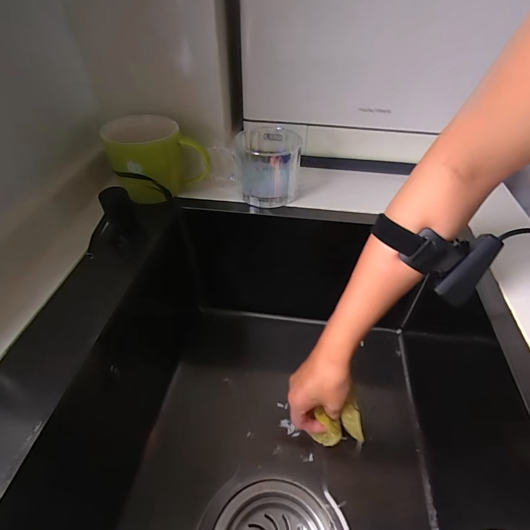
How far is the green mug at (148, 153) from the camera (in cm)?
46.1
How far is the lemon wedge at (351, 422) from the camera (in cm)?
42.2
